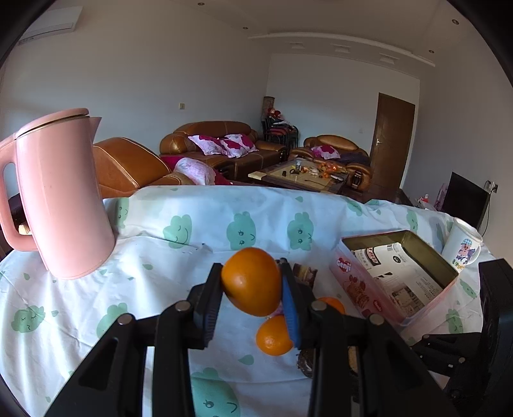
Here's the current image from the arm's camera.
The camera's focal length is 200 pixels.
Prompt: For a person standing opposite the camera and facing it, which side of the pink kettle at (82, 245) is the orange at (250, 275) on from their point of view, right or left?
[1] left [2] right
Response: 1

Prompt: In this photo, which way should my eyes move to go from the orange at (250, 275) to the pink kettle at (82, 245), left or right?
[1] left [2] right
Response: 1

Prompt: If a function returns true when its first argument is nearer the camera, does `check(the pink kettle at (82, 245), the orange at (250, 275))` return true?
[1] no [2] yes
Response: 1

